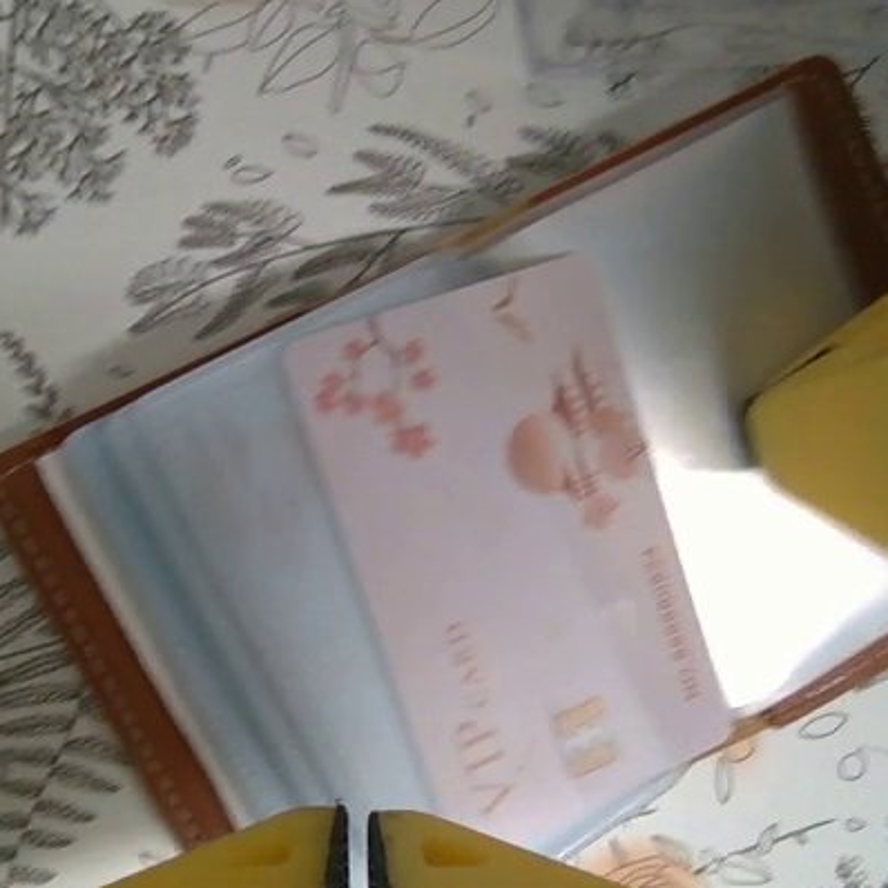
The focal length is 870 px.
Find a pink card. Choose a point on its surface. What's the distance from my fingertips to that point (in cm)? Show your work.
Where the fingertips would meet: pixel (358, 848), depth ≈ 9.4 cm
Pink card: pixel (471, 418), depth ≈ 13.7 cm
Forward = object depth − fingertip depth = 13.7 − 9.4 = 4.3 cm
Right of the fingertips ≈ 1.9 cm
Down from the fingertips ≈ -5.2 cm
Total distance = √(forward² + right² + down²) = √(4.3² + 1.9² + (-5.2)²) = 7.0 cm
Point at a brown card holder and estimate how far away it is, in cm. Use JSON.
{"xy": [882, 255], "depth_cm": 16.8}
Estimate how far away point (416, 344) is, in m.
0.14
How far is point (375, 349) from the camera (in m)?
0.13
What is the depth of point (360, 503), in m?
0.13
